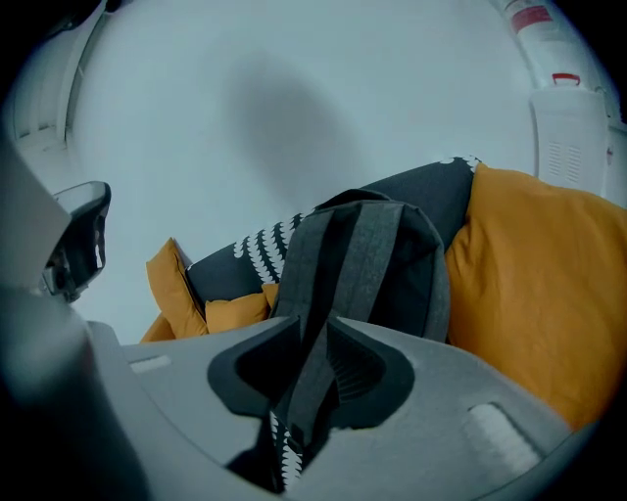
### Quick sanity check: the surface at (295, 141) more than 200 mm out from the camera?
Yes.

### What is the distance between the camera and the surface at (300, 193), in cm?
36.8 cm.

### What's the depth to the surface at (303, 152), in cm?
31.4 cm.

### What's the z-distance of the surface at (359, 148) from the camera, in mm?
294 mm.

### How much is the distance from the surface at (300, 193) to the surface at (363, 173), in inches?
6.5 in.

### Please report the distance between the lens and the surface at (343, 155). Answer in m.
0.307 m.

